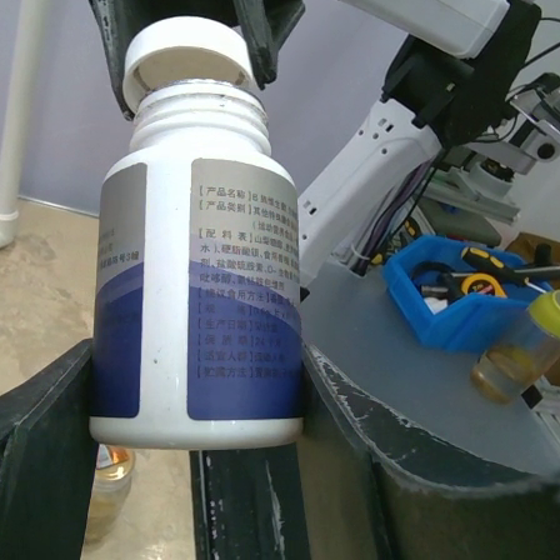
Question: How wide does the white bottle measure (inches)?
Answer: 1.8

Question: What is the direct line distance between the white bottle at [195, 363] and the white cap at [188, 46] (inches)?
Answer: 3.3

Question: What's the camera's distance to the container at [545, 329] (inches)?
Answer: 26.9

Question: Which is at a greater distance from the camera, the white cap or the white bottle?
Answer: white cap

